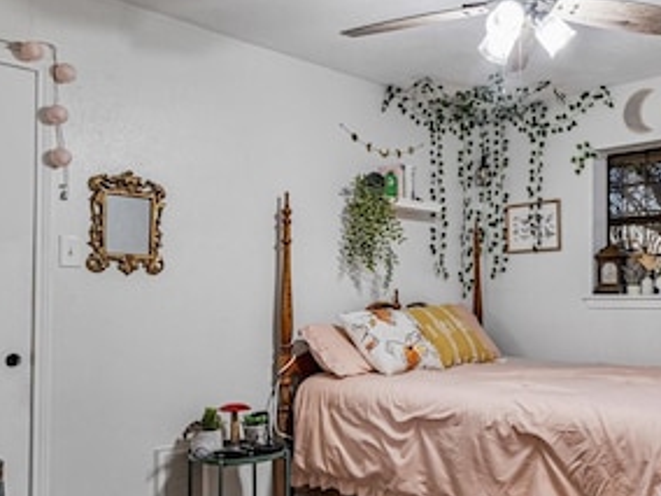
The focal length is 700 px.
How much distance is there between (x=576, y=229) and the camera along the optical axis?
13.9 feet

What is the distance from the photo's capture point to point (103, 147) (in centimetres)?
322

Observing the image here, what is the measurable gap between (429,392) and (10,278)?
1713 mm

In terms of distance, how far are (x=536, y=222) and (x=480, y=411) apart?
2.13 meters

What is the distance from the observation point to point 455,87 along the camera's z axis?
430cm

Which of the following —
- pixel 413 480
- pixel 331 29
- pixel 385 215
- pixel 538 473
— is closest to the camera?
pixel 538 473

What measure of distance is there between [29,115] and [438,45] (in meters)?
1.87

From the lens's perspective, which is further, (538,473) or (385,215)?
(385,215)

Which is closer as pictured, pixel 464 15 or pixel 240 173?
pixel 464 15

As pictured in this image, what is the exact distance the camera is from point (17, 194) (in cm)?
301

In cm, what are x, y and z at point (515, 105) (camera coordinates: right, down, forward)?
(122, -92, 448)

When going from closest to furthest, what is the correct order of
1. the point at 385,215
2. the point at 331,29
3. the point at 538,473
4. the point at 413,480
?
1. the point at 538,473
2. the point at 413,480
3. the point at 331,29
4. the point at 385,215

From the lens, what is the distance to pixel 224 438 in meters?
3.17

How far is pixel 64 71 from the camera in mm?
3083

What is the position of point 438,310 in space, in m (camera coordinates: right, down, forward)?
(0.66, 0.37, 4.10)

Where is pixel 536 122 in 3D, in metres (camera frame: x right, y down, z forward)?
(1.35, -0.81, 4.46)

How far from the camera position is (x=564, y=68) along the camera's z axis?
3.80m

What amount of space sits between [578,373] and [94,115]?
2476 mm

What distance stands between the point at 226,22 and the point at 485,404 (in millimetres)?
2121

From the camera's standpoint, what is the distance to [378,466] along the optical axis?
302 centimetres

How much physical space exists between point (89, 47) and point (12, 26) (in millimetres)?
288

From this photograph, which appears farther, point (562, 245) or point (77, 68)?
point (562, 245)

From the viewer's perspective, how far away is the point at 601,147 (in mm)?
4112
